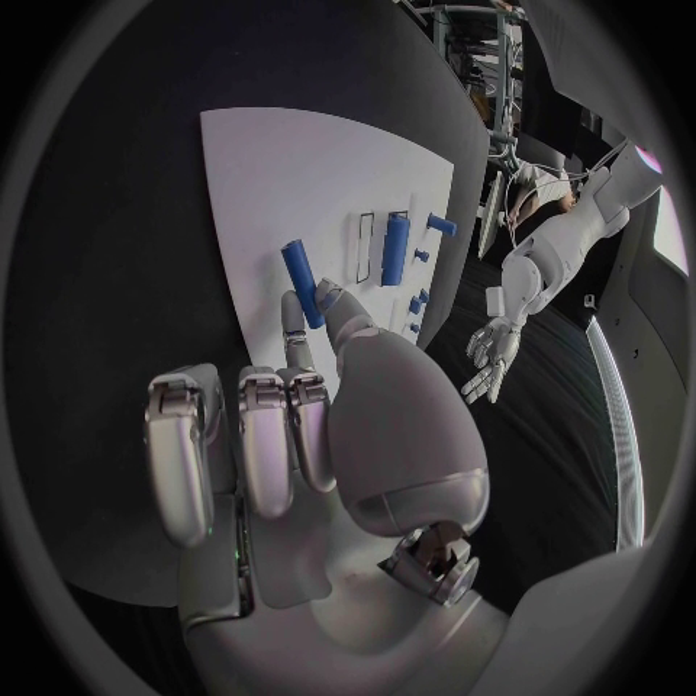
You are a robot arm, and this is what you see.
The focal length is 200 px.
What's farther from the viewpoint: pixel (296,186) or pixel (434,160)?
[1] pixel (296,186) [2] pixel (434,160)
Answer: [2]
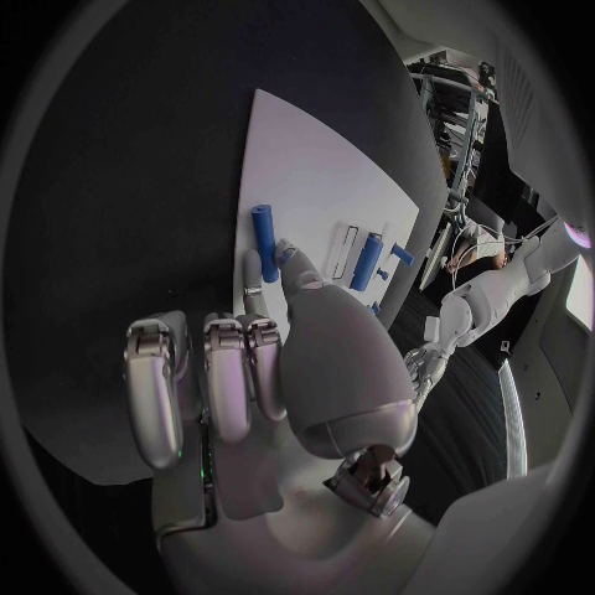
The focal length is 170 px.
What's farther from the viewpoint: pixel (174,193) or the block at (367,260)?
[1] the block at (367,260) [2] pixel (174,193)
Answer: [1]
